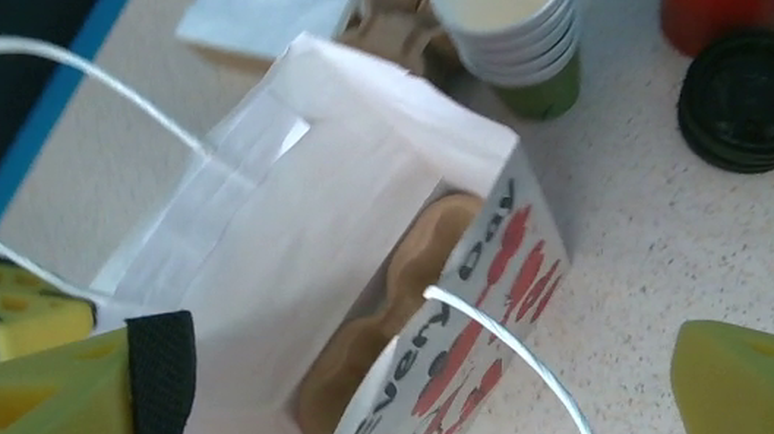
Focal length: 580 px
Is the claim 'the black lid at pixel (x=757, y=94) is not on the left side of the photo' correct?
Options: yes | no
yes
A curtain is lowered over the photo from its top edge. Which of the brown pulp cup carrier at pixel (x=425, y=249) or the black lid gets covered first?
Options: the brown pulp cup carrier | the black lid
the black lid
Suppose the brown pulp cup carrier is centered in the frame; which way should the camera turn to center the black lid instead, right or left?
Options: left | right
right
If a horizontal line swept up the image from its bottom edge, which would it touch first, the black lid or the brown pulp cup carrier?
Options: the black lid | the brown pulp cup carrier
the brown pulp cup carrier
